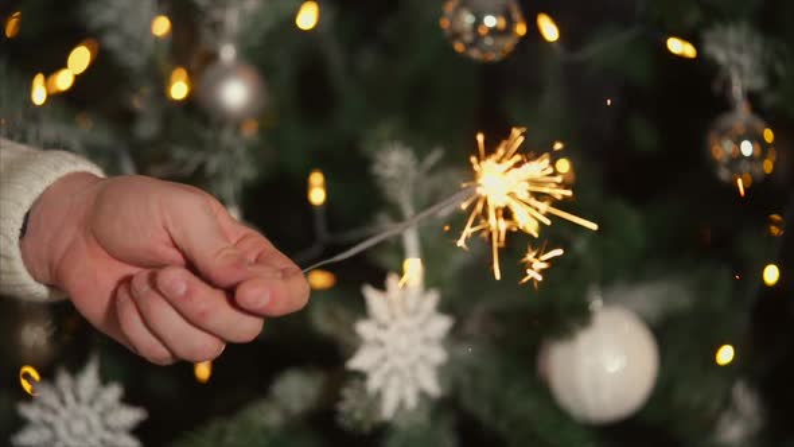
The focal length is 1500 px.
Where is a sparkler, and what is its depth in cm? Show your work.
Location: (497, 203)
Opposite edges: (303, 271), (564, 185)
Size in pixels = sqrt((564 - 303)**2 + (271 - 185)**2) = 275 px
True size ~ 14.8 cm
Depth = focal length * true size / size in pixels = 1500 * 14.8 / 275 = 80.7 cm
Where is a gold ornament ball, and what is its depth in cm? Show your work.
Location: (742, 147)
Opposite edges: (731, 111), (752, 182)
Size in pixels = sqrt((752 - 731)**2 + (182 - 111)**2) = 74 px
True size ~ 5.4 cm
Depth = focal length * true size / size in pixels = 1500 * 5.4 / 74 = 109.5 cm
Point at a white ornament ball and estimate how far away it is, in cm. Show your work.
Location: (603, 366)
Opposite edges: (559, 404), (647, 329)
Size in pixels = sqrt((647 - 559)**2 + (404 - 329)**2) = 116 px
True size ~ 8.1 cm
Depth = focal length * true size / size in pixels = 1500 * 8.1 / 116 = 104.7 cm
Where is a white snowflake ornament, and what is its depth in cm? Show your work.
Location: (401, 344)
Opposite edges: (390, 418), (397, 276)
Size in pixels = sqrt((397 - 390)**2 + (418 - 276)**2) = 142 px
True size ~ 9.2 cm
Depth = focal length * true size / size in pixels = 1500 * 9.2 / 142 = 97.2 cm
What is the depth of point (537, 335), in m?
1.057
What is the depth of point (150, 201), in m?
0.786
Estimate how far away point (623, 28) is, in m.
1.309
